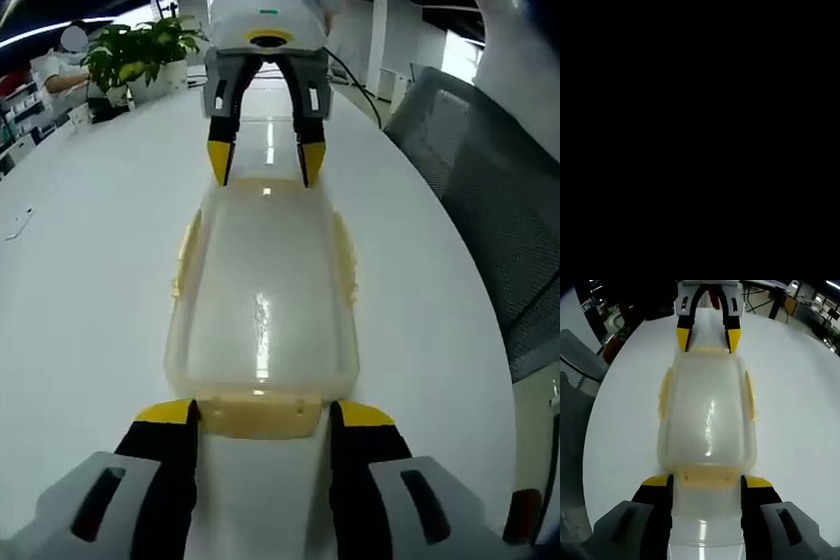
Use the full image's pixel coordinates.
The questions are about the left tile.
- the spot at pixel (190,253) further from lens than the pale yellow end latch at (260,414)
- Yes.
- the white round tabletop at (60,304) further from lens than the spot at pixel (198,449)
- Yes.
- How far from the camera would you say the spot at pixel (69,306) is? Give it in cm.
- 14.7 cm.
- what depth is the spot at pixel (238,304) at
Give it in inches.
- 6.1 in.
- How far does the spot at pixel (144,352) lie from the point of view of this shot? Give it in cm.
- 13.4 cm.
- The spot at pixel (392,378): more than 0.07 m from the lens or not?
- Yes.
